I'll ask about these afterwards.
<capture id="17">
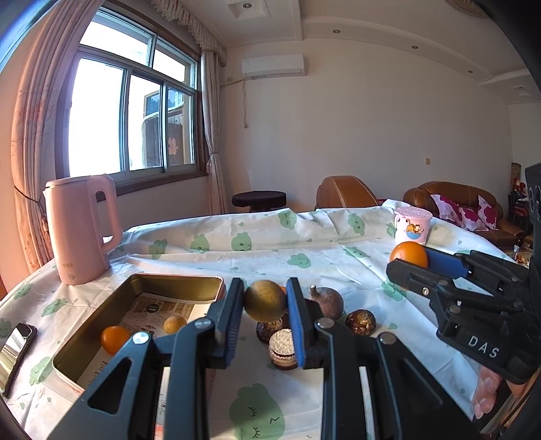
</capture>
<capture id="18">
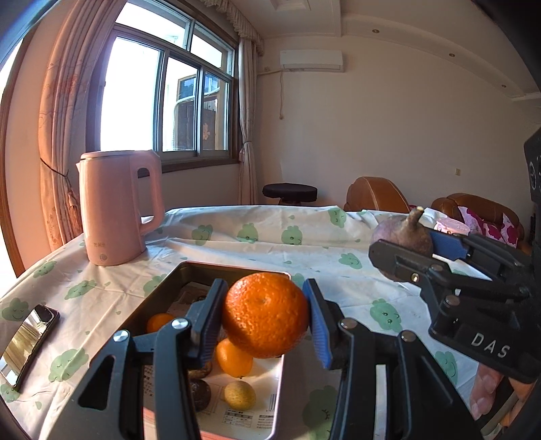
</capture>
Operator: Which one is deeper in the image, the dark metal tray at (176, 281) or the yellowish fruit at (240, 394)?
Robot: dark metal tray
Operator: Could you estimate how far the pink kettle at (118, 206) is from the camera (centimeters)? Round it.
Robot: 31
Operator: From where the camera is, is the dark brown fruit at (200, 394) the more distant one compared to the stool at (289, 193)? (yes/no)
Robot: no
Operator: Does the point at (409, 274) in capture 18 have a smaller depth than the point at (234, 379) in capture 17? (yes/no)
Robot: yes
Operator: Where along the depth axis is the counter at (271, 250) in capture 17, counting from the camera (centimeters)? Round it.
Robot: 43
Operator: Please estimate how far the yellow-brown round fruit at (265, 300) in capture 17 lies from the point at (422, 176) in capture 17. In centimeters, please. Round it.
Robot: 304
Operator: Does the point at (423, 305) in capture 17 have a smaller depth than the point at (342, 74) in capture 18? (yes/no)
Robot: yes
